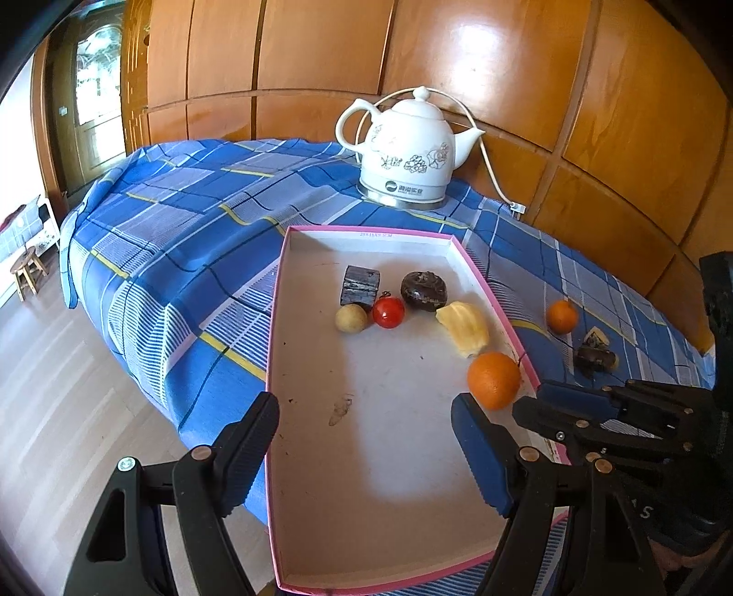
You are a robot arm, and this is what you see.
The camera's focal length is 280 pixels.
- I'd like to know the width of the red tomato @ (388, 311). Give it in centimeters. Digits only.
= 2.6
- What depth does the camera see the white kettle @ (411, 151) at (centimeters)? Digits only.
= 34.6
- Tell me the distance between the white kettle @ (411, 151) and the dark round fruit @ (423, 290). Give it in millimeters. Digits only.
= 239
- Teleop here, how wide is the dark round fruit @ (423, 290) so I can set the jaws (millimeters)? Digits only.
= 42
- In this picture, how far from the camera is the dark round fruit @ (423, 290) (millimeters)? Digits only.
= 239
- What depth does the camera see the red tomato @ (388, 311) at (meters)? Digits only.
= 0.220
